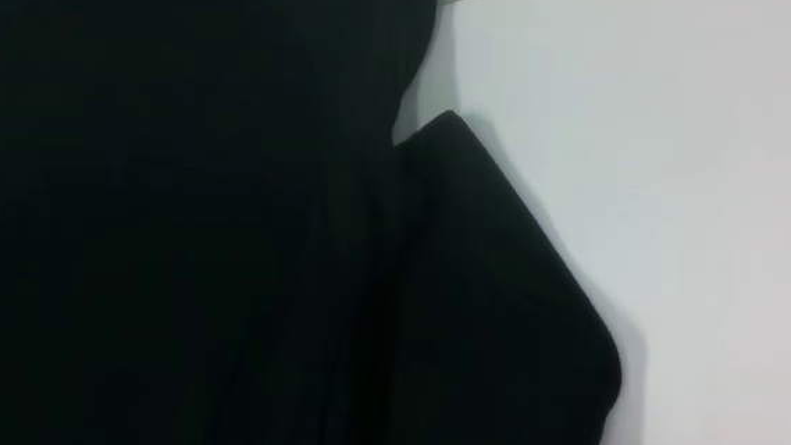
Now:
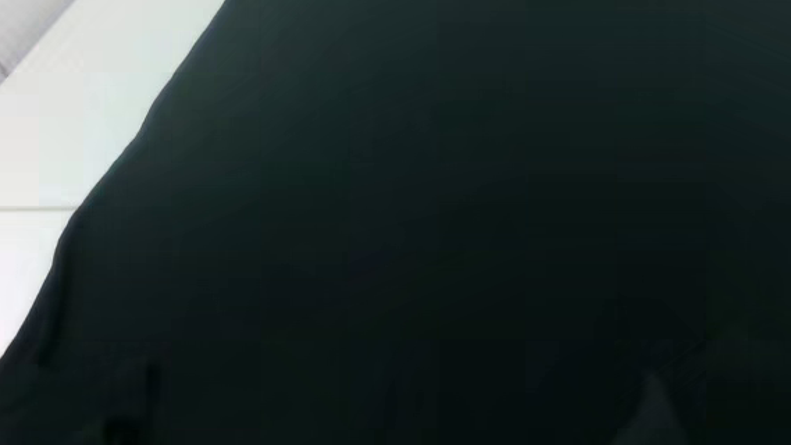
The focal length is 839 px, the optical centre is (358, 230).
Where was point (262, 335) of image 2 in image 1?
out of view
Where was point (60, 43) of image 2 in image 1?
out of view
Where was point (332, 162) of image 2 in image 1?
out of view
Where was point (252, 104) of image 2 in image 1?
out of view
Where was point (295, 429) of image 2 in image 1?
out of view
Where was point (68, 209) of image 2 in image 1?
out of view
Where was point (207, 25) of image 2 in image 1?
out of view
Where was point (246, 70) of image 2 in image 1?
out of view
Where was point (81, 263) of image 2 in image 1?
out of view
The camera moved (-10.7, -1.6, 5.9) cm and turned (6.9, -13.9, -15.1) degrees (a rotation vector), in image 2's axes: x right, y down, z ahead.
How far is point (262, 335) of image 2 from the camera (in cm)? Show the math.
Same point in image 1: out of view, so can't triangulate
Estimated depth: about 40.4 cm
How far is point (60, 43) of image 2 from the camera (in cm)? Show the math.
Same point in image 1: out of view, so can't triangulate
Estimated depth: about 82.5 cm
